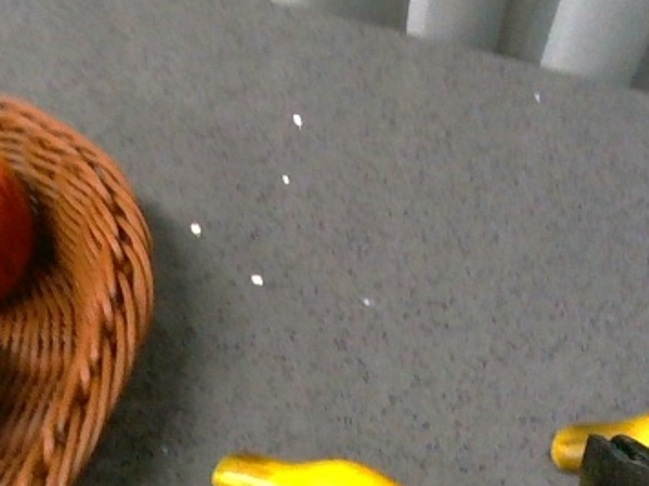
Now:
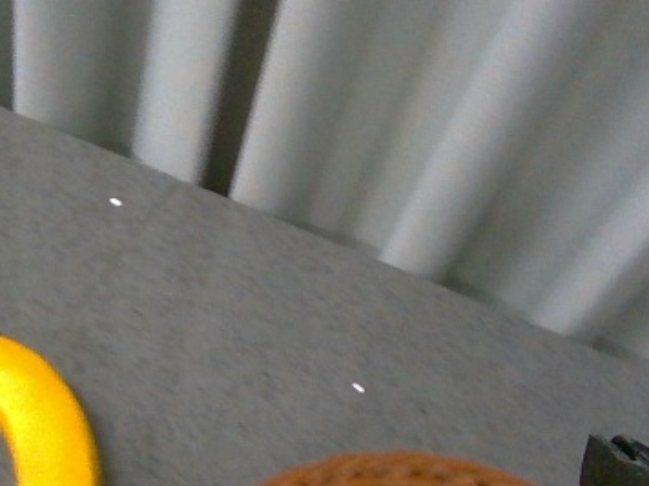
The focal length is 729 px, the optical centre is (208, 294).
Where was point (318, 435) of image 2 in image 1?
out of view
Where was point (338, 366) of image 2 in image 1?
out of view
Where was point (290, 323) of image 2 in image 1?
out of view
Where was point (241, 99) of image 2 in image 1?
out of view
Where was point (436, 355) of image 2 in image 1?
out of view
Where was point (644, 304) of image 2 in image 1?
out of view
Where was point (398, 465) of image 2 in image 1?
out of view
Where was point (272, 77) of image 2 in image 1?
out of view
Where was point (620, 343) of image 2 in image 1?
out of view
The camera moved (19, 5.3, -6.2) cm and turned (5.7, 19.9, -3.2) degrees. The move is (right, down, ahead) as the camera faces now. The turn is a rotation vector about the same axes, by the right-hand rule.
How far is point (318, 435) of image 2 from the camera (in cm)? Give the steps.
Match in image 1: out of view, so can't triangulate
Depth ≈ 38.0 cm
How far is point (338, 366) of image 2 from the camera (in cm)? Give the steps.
Match in image 1: out of view, so can't triangulate
Depth ≈ 41.8 cm
